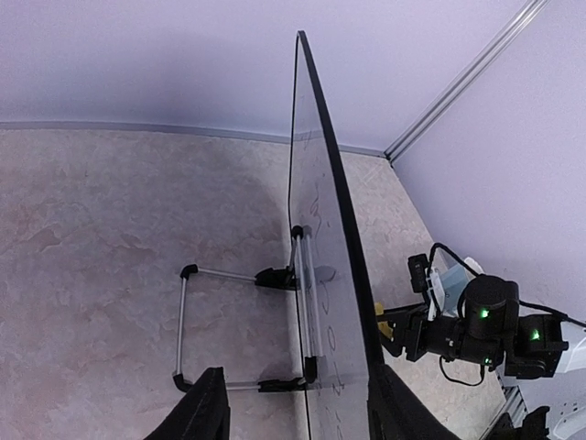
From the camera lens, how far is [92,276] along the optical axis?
320mm

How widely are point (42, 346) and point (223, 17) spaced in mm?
479

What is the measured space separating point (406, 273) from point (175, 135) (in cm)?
50.6

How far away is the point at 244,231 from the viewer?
0.475 m

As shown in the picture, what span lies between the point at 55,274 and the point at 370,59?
0.629 metres

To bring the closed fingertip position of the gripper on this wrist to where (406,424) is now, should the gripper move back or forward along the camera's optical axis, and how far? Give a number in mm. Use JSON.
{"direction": "back", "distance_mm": 33}

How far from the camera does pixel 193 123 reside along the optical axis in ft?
1.825

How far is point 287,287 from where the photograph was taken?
0.449m

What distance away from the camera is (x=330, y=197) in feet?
0.540

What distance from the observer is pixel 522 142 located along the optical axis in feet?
2.011

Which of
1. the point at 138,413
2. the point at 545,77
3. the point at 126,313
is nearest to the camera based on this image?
the point at 138,413

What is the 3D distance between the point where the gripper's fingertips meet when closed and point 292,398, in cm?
31.7

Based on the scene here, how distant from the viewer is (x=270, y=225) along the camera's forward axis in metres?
0.507

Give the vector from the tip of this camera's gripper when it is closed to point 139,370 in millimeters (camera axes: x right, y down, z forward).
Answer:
(-166, 110, 199)

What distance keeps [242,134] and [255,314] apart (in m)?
0.355

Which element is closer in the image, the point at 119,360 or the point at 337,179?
the point at 337,179

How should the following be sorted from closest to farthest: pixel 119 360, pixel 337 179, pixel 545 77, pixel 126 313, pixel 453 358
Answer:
pixel 337 179, pixel 119 360, pixel 126 313, pixel 453 358, pixel 545 77

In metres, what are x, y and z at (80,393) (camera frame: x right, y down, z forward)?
(-0.216, 0.175, 0.245)

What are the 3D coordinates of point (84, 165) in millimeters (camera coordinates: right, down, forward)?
(-296, -78, 388)

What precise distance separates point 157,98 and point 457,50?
0.651 metres

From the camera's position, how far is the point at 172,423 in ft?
0.202

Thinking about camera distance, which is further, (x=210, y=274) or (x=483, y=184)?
(x=483, y=184)

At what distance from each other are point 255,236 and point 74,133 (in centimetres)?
32.8

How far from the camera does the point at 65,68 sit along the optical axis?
0.351 metres

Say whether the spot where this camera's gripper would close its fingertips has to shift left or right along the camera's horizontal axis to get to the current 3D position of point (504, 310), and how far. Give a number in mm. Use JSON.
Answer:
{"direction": "right", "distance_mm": 252}

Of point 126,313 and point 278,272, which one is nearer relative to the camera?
point 126,313

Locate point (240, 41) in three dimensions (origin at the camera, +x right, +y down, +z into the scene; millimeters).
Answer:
(-83, -278, 447)
